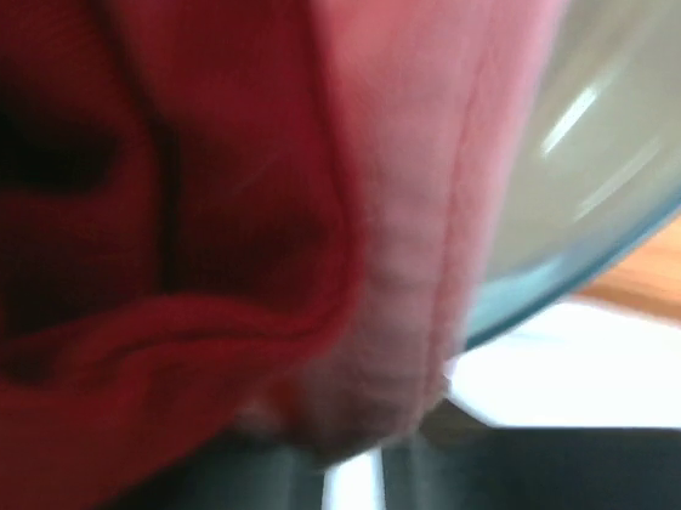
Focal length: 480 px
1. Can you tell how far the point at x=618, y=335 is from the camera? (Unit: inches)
5.8
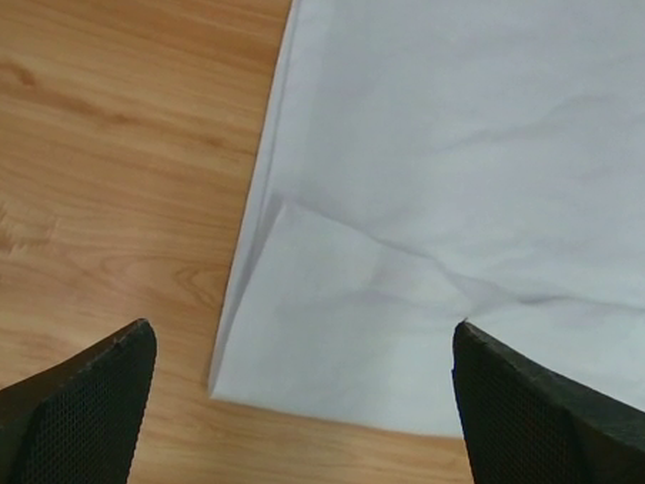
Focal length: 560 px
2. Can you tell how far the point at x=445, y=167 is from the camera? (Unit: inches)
14.4
